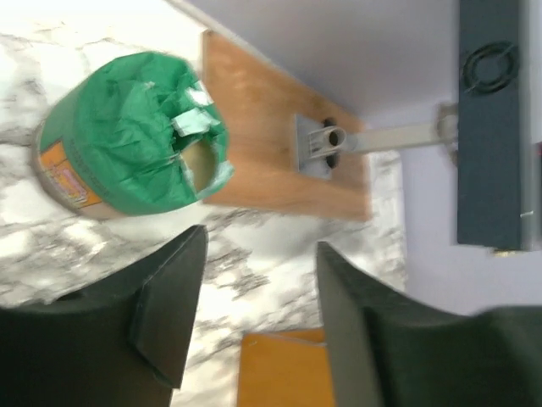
Drag the green-wrapped paper towel roll horizontally toward the nearest side edge of the frame. Which of its sides is at the front, right or left? left
From the wrist camera's view, on which side of the gripper, left or right, could another object sit while sharing the green-wrapped paper towel roll's side? left
